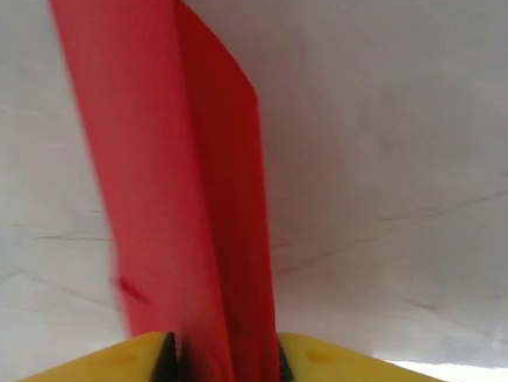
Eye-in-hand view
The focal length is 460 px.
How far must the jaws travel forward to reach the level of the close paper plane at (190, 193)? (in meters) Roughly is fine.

About 0.04 m.

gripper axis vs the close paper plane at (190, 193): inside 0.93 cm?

No.

